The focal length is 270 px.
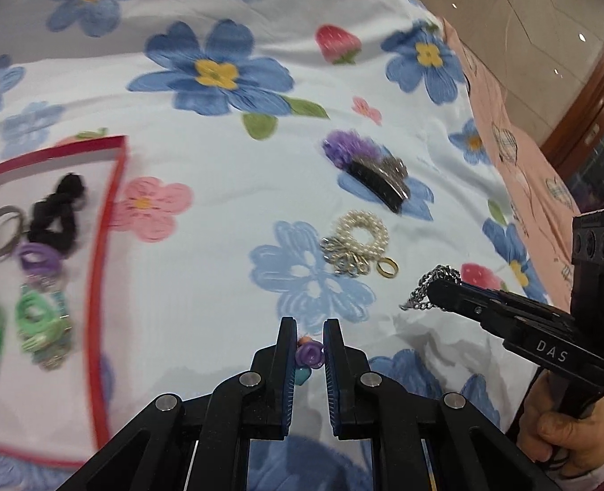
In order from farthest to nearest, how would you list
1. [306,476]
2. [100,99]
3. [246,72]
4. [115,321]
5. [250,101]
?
[246,72] → [250,101] → [100,99] → [115,321] → [306,476]

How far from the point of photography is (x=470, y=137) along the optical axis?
0.529m

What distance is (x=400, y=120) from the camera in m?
0.555

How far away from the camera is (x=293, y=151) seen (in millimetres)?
336

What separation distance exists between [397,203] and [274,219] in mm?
162

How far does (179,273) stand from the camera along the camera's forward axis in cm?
19.2

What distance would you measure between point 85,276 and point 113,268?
1.01 inches

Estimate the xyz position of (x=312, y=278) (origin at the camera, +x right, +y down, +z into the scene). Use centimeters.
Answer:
(0.9, 2.8, 23.1)

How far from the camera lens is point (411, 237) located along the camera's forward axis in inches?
12.22

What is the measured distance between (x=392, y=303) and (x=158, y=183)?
0.250 m

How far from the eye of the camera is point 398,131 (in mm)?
541

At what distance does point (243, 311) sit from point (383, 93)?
0.577 m

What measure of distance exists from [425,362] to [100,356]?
0.804ft

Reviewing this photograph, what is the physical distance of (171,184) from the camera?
239 mm

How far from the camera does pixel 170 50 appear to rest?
337 millimetres

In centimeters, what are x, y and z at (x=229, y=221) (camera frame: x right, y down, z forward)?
(-6.4, -2.1, 23.7)

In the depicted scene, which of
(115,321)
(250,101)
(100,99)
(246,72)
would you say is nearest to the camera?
(115,321)

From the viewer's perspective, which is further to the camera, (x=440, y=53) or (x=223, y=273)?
(x=440, y=53)

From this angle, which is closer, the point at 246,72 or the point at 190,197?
the point at 190,197

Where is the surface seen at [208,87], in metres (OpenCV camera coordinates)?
(-0.145, -0.244, 0.357)

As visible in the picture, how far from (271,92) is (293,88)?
6.5cm

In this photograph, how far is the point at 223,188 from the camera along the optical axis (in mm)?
257
